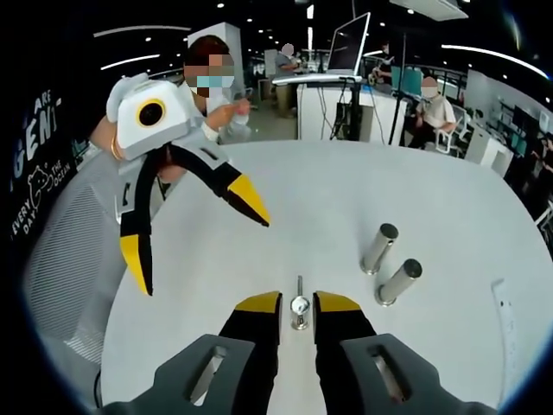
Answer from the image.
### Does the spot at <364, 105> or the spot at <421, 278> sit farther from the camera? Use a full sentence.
Comparing the spot at <421, 278> and the spot at <364, 105>, the more distant object is the spot at <364, 105>.

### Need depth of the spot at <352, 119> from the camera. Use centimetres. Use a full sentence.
The spot at <352, 119> has a depth from the camera of 66.0 cm.

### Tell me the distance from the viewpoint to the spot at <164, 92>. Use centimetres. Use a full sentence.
The spot at <164, 92> has a depth from the camera of 10.0 cm.

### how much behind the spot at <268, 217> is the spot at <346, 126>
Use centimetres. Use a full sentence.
Behind the spot at <268, 217>, at a greater camera distance, sits the spot at <346, 126>, by 182.6 cm.

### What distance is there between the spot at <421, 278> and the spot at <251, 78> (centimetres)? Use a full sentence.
From the spot at <421, 278> to the spot at <251, 78> it is 492.8 cm.

